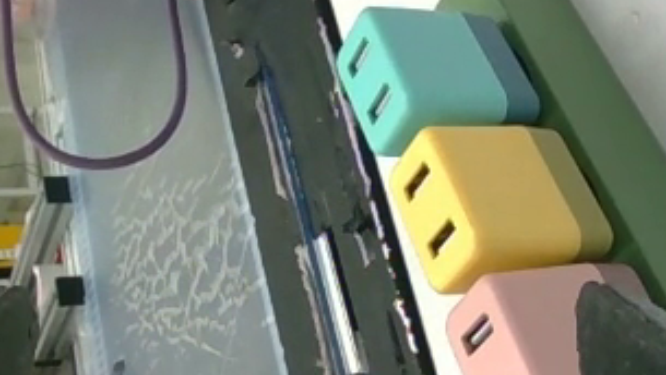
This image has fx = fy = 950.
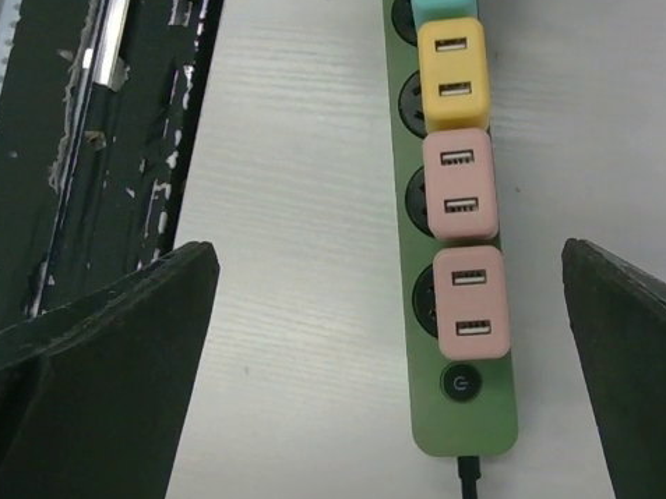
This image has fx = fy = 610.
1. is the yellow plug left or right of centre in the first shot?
right
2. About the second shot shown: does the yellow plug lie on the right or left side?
right
